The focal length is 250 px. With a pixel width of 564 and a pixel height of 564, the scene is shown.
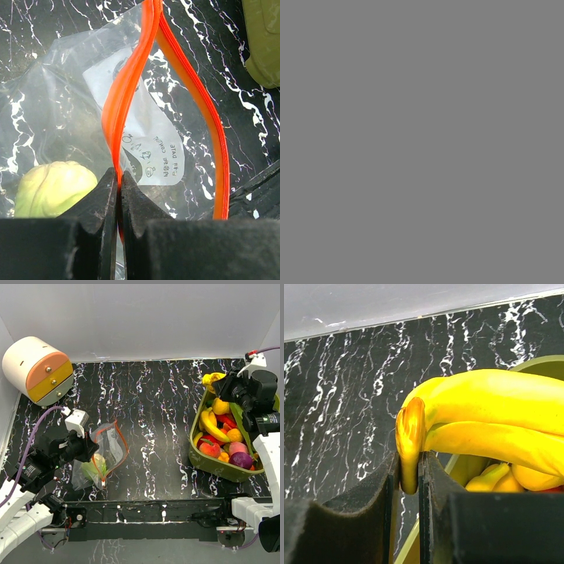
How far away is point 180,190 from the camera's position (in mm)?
367

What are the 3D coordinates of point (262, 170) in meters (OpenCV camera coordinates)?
(0.199, 0.050, 0.424)

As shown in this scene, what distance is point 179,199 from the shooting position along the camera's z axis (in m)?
0.365

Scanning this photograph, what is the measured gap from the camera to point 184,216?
14.32 inches

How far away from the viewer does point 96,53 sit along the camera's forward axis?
35.3cm

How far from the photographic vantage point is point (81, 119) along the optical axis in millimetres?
329

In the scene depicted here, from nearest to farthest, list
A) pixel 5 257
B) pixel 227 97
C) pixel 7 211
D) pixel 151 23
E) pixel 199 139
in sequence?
pixel 5 257 < pixel 151 23 < pixel 7 211 < pixel 199 139 < pixel 227 97

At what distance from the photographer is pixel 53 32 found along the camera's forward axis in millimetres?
339

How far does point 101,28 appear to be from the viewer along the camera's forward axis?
36.4 centimetres

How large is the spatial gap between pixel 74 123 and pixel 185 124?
0.167m

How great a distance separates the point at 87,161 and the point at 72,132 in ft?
0.142

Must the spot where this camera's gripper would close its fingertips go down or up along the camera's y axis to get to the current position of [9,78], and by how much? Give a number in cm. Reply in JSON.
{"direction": "up", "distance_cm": 9.8}

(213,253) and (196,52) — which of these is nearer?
(213,253)

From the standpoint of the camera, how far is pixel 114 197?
0.098 m

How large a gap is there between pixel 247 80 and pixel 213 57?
0.072 m

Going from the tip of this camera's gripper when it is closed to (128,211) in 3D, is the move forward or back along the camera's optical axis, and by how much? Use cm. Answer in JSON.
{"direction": "back", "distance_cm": 6.4}

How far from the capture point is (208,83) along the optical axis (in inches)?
16.30

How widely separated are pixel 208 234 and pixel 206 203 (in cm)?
36.5

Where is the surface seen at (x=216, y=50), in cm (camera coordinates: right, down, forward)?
(12.6, -14.8, 43.0)

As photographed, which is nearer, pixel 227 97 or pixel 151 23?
pixel 151 23

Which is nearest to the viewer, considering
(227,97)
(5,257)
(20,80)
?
(5,257)

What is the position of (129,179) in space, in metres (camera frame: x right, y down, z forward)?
(-0.005, 0.019, 0.123)

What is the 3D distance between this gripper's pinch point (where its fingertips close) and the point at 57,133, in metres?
0.197

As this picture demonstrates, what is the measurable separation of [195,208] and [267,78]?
241 millimetres

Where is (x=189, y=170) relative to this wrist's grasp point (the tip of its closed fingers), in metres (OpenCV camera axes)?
(0.085, 0.025, 0.229)

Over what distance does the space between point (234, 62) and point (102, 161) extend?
285 millimetres

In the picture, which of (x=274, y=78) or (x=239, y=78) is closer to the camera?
(x=274, y=78)
